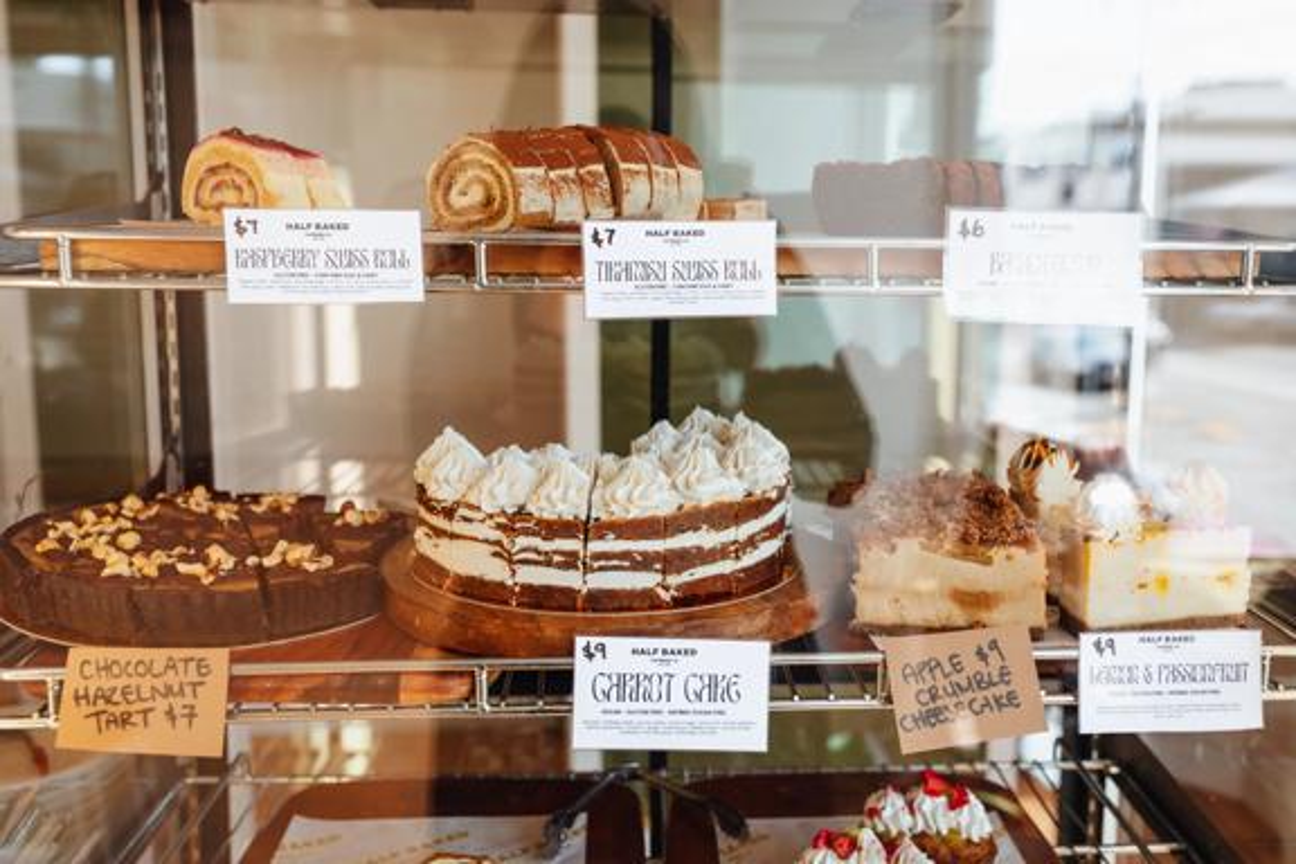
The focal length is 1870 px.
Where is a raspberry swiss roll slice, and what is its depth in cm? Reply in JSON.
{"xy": [255, 176], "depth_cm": 113.1}
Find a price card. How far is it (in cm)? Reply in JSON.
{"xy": [1045, 266], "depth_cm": 110.5}
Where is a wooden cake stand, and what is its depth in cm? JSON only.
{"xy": [568, 626], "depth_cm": 112.9}
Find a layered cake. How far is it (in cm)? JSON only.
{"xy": [608, 518], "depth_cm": 114.7}
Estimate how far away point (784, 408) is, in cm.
149.4
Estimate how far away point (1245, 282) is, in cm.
111.9
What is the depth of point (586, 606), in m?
1.15
